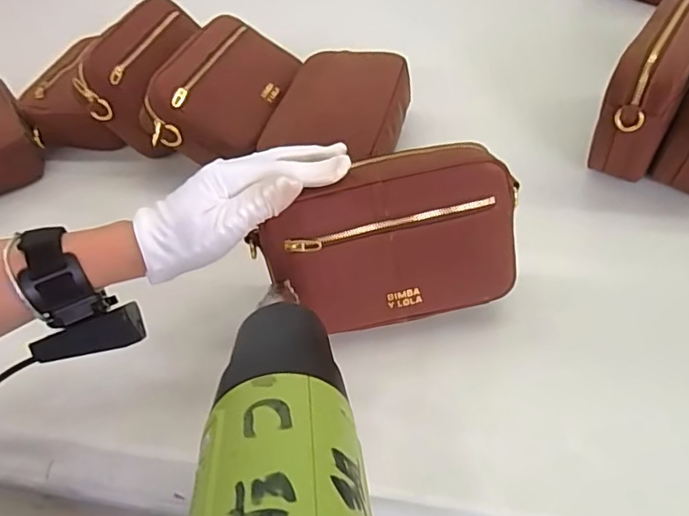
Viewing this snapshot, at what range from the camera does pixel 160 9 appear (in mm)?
665

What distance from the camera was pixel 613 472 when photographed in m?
0.357

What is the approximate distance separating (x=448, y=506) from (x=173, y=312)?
0.921 ft

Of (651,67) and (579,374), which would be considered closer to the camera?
(579,374)

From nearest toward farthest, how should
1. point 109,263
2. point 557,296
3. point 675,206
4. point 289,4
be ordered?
1. point 109,263
2. point 557,296
3. point 675,206
4. point 289,4

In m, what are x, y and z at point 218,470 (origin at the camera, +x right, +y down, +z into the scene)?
(-0.048, 0.082, 0.207)

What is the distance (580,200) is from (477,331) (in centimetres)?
19.4

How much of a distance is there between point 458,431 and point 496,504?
0.186 feet

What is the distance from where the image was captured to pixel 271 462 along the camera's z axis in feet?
0.670

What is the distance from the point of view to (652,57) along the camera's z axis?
46.1cm

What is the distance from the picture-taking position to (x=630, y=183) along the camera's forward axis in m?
0.527

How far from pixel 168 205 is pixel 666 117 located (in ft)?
1.377

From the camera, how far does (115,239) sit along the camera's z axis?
38.1 cm

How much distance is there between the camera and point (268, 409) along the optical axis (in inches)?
9.04

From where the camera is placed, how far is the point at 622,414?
0.387 meters

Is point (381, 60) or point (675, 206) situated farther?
point (381, 60)

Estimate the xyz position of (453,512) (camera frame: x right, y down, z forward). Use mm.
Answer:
(72, 169, 348)

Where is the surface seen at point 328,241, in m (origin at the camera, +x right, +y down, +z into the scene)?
(-0.011, -0.012, 0.394)

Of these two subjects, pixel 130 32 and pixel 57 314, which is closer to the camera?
pixel 57 314

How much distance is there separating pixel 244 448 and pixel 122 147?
0.553 m

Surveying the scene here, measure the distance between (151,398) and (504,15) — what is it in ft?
2.726

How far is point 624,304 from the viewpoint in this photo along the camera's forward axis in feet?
1.452

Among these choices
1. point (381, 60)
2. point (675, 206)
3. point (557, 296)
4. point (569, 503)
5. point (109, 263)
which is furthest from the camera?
point (381, 60)
